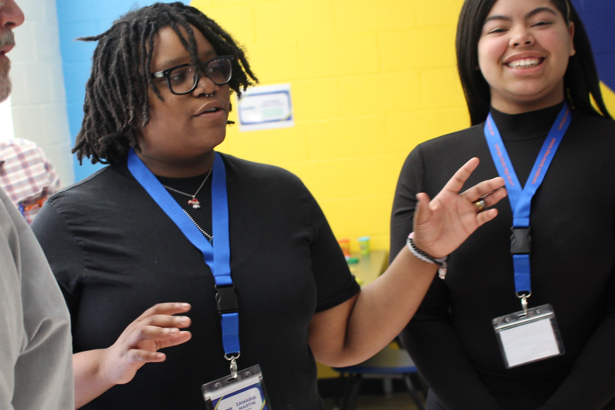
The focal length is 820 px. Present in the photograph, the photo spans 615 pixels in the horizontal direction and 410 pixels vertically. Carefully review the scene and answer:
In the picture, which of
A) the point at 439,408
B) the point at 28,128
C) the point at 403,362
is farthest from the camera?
the point at 28,128

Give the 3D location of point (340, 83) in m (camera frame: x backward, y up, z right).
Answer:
(-4.31, 0.64, 0.17)

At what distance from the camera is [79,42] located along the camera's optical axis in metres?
4.50

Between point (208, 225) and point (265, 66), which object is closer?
point (208, 225)

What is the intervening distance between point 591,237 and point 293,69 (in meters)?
3.02

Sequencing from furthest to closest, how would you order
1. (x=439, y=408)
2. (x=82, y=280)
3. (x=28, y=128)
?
(x=28, y=128) → (x=439, y=408) → (x=82, y=280)

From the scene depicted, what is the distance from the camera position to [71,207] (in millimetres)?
1362

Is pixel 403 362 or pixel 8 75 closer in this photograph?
pixel 8 75

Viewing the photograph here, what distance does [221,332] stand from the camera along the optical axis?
1.33m

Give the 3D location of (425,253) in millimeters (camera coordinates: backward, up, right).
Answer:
(-1490, -89, 216)

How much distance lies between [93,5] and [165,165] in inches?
128

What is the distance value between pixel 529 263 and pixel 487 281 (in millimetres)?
84

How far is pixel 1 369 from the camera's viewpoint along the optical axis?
0.78 metres

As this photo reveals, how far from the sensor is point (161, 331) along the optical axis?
3.87 feet

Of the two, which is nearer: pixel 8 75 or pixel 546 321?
pixel 8 75

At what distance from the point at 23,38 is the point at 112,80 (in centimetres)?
289

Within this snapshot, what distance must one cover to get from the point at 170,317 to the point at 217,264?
0.17m

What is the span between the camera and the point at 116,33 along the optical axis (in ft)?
4.88

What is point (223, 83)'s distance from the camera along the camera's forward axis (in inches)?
56.8

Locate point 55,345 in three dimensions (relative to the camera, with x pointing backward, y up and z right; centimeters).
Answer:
(-93, -16, -29)

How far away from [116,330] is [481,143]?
79 centimetres

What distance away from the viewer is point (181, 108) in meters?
1.40

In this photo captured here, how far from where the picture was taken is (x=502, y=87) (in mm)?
1580
